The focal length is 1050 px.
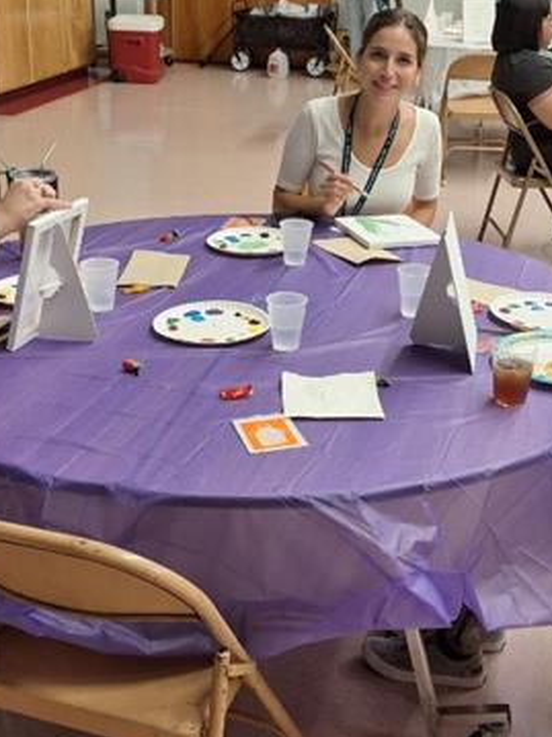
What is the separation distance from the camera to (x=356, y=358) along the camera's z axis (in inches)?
80.2

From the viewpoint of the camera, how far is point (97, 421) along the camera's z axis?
5.88ft

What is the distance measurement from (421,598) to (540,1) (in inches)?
131

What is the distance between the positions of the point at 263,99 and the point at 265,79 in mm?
1086

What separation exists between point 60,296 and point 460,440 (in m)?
0.84

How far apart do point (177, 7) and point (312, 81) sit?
179 cm

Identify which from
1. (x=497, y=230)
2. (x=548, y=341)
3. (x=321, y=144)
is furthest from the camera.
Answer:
(x=497, y=230)

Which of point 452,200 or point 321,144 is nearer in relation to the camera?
point 321,144

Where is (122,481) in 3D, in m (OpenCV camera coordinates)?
(-0.23, 0.17, 1.61)

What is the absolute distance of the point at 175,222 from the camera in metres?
2.82

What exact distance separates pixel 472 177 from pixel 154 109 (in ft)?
9.76

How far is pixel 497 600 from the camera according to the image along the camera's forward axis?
177 centimetres

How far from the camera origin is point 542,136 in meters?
4.76

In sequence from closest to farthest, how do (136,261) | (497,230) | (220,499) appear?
1. (220,499)
2. (136,261)
3. (497,230)

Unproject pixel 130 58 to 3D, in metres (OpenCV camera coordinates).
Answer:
(-1.35, -2.88, 9.56)

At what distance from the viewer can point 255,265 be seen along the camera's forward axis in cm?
252

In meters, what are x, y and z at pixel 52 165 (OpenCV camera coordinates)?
(-1.43, -1.31, 6.67)

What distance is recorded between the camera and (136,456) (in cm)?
168

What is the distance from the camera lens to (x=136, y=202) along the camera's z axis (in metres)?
5.86

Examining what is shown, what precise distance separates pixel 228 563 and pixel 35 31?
7.98 meters

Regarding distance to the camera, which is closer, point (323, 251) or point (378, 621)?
point (378, 621)

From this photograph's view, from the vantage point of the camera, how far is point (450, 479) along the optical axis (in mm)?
1629

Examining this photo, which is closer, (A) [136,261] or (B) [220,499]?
(B) [220,499]
